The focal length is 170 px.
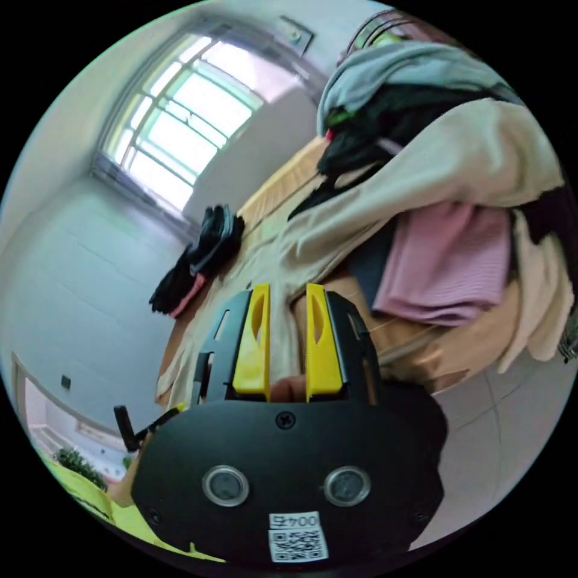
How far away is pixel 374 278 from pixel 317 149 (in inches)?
42.71

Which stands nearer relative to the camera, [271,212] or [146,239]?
[271,212]

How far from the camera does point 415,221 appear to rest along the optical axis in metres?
0.160

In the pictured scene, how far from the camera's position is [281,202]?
0.702 m

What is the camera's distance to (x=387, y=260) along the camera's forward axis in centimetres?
19.4

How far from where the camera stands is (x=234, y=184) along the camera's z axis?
1827mm

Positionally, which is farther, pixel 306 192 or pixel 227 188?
pixel 227 188

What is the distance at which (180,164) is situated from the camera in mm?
1642

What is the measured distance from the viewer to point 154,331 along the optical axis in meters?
1.407

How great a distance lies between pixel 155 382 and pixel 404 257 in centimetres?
197.6

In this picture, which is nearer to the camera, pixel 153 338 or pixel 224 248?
pixel 224 248

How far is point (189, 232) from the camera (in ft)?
7.029

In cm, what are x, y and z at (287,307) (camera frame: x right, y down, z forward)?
(-0.5, 2.4, 27.8)

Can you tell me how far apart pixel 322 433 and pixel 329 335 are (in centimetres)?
4.6

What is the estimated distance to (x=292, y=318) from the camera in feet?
0.866

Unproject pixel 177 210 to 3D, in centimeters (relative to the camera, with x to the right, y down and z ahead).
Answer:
(-170.5, -125.4, 203.0)

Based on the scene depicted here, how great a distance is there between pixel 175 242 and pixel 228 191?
1.094 meters

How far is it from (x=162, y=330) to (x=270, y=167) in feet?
7.387

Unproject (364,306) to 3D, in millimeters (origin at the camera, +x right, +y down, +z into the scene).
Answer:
(99, 17, 212)

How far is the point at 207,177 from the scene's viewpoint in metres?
1.741

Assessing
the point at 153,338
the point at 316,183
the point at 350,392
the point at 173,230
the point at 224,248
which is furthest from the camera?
the point at 173,230

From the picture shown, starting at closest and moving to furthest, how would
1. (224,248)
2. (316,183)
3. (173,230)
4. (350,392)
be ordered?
(350,392), (316,183), (224,248), (173,230)

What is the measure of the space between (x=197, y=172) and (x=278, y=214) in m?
2.138
